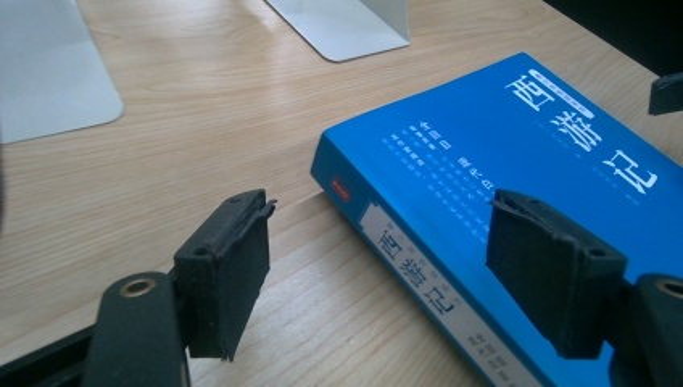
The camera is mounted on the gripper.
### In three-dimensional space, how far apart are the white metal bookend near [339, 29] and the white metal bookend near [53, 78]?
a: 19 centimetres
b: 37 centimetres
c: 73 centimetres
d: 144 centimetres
a: 19 centimetres

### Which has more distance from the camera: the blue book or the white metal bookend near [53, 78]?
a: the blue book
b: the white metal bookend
b: the white metal bookend

